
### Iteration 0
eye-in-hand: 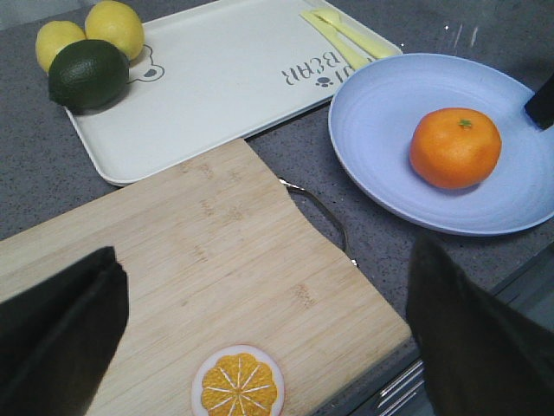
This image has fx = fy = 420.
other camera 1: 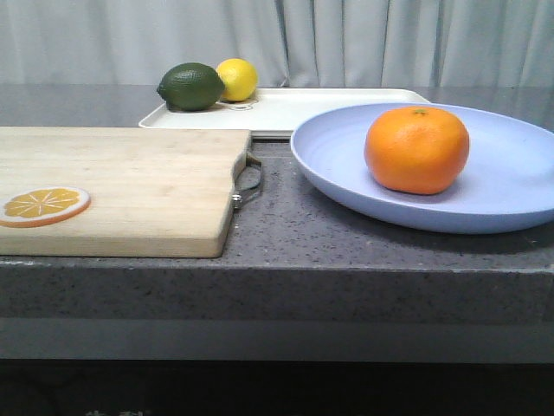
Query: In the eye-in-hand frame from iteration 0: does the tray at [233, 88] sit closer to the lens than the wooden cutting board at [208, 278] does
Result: no

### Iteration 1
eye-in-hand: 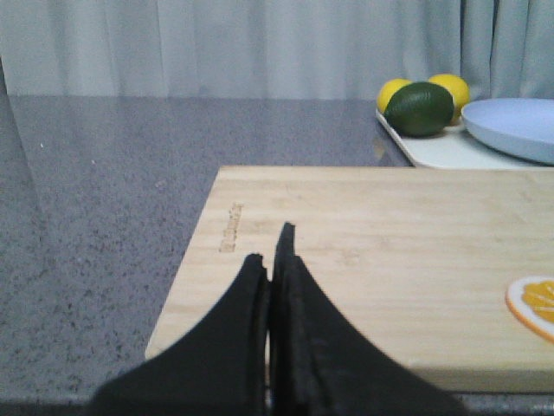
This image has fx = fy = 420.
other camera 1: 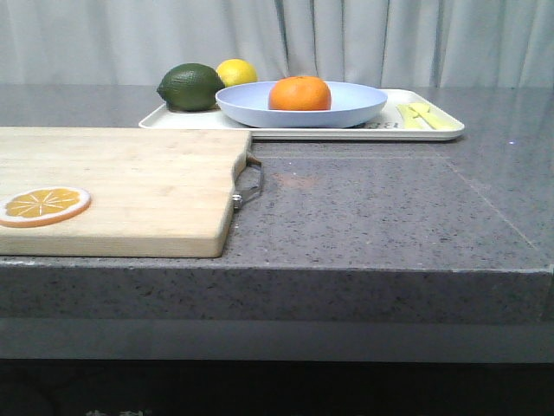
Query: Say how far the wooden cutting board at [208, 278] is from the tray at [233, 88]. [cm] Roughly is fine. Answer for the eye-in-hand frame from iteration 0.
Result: 26 centimetres
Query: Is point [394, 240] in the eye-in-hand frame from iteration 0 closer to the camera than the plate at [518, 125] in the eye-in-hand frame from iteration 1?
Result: yes
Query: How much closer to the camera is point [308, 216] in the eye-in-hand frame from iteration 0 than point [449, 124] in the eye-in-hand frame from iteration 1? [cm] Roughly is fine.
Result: 16 centimetres
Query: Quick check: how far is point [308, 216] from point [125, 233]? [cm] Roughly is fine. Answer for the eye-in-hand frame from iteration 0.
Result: 15 centimetres
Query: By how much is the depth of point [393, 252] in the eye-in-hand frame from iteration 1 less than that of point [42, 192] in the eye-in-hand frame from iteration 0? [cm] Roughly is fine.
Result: 13 centimetres
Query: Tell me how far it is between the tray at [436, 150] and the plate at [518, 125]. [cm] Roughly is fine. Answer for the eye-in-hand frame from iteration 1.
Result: 17 centimetres
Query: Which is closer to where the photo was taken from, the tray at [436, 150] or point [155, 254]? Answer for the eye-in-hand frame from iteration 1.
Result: point [155, 254]
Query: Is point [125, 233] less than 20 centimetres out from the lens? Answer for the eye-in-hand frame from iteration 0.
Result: no
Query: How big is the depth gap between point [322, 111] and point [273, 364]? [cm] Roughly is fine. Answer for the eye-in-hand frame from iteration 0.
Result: 19 centimetres
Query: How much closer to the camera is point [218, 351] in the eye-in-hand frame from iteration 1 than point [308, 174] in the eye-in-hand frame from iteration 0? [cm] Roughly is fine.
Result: 34 centimetres
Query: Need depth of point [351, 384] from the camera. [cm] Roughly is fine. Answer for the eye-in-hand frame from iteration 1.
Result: 6 centimetres
